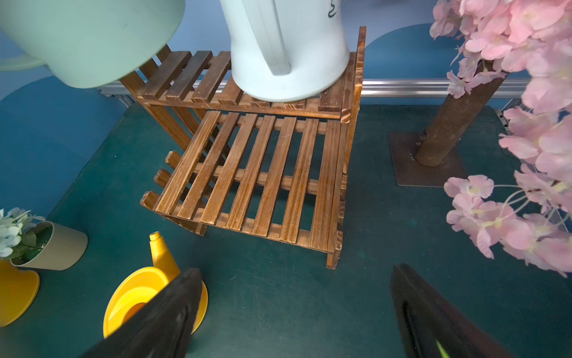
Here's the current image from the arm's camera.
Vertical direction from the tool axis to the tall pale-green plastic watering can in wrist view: up
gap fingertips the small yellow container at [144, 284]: 31.9cm
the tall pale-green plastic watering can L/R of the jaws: left
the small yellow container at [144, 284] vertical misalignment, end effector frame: down: 18.9cm
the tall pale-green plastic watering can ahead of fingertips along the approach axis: 13.0cm
